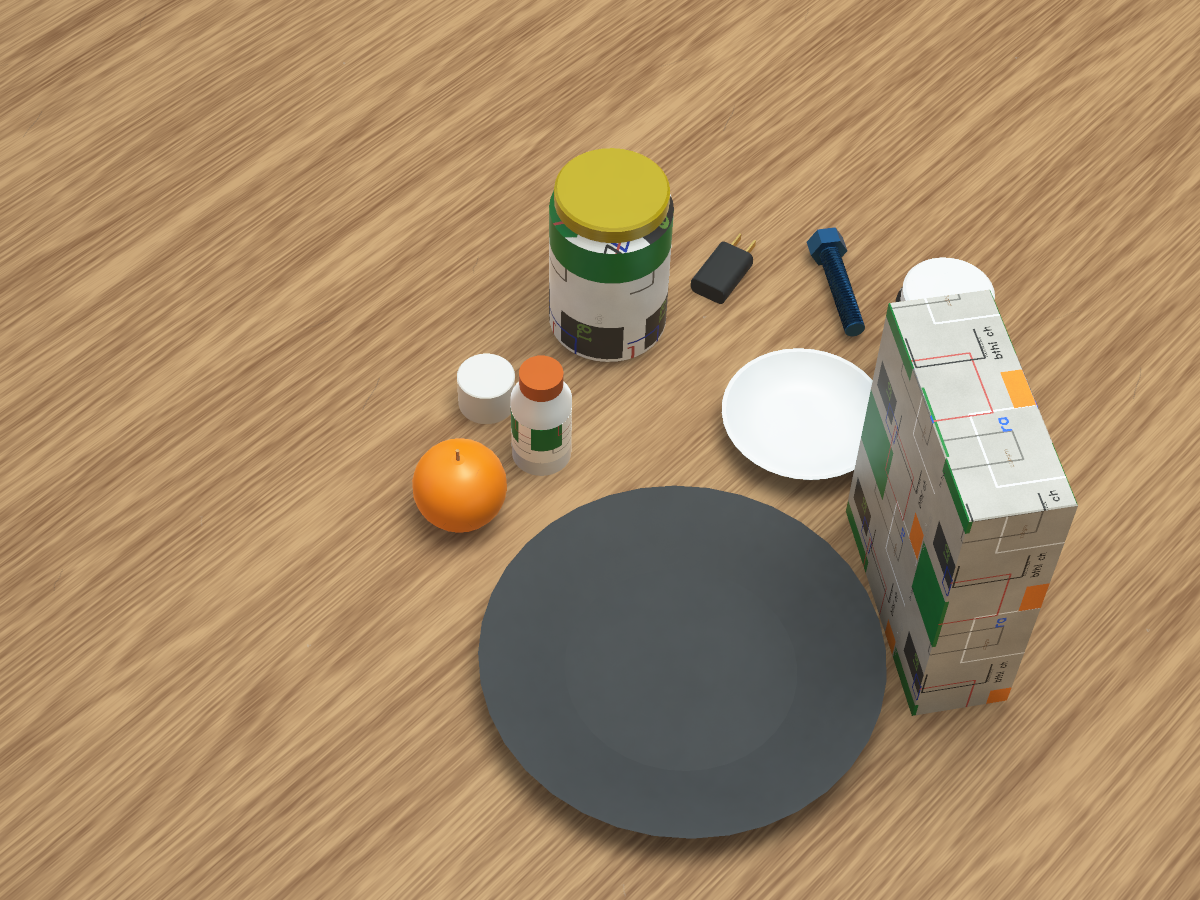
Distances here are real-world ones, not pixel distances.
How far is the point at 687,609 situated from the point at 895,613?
0.455 ft

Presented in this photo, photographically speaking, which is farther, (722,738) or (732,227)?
(732,227)

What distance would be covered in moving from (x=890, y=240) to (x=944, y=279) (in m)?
0.181

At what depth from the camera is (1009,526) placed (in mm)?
1140

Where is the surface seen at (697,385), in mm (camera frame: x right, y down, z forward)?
(71, -47, 1467)

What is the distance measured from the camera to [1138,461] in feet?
4.702

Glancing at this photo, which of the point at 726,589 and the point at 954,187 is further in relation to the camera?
the point at 954,187

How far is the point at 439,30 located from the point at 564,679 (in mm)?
638

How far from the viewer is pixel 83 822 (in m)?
1.249

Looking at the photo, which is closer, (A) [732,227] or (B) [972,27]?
(A) [732,227]

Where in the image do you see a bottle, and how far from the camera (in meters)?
(541, 417), 1.364 meters

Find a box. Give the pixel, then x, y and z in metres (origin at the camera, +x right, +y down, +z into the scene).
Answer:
[956,501], at (0.203, 0.029, 1.145)

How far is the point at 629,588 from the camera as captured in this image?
1.356 metres

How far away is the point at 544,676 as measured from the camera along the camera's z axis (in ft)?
4.293

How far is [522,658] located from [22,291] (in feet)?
1.639

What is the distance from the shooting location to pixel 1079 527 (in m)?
1.398

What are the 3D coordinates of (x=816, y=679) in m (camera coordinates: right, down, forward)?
(0.141, 0.150, 1.312)

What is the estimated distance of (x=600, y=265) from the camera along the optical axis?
138.7 cm

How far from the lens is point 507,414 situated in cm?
144.2
